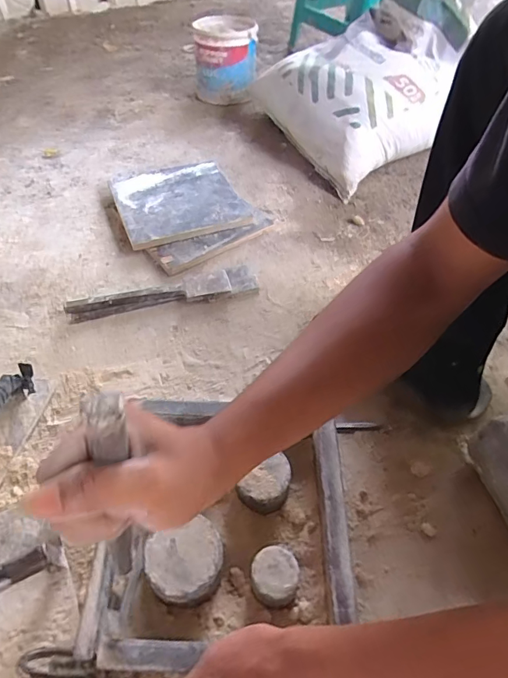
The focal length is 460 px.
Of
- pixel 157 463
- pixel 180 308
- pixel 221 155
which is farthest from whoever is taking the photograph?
pixel 221 155

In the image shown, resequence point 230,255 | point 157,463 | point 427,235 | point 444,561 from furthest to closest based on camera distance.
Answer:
1. point 230,255
2. point 444,561
3. point 427,235
4. point 157,463

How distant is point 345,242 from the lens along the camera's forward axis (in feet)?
2.976

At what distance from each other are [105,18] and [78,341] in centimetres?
177.1

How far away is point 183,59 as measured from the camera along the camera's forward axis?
1.529 meters

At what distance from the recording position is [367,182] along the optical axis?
1036 millimetres

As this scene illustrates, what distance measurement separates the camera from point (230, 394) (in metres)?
0.696

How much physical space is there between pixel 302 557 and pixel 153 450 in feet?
0.982

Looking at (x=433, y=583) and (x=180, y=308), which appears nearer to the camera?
(x=433, y=583)

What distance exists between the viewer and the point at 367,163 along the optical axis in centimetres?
97.7

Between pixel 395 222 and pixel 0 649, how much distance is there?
2.984ft

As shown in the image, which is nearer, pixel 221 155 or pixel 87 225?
pixel 87 225

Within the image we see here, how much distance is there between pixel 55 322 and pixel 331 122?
2.310 feet

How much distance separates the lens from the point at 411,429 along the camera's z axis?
2.181ft

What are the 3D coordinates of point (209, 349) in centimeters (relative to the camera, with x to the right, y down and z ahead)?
(-7.3, 1.3, 73.9)

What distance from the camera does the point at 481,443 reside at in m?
0.601

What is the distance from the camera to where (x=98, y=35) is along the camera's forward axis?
165.1 cm

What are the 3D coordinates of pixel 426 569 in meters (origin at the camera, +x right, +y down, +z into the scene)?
(0.198, 0.261, 0.565)

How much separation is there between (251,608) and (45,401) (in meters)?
0.397

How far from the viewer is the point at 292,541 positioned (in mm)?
498

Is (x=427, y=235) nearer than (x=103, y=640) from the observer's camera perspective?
Yes

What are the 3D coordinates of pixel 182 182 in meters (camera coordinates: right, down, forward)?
(-0.159, -0.346, 0.976)

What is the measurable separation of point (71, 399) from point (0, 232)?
424 millimetres
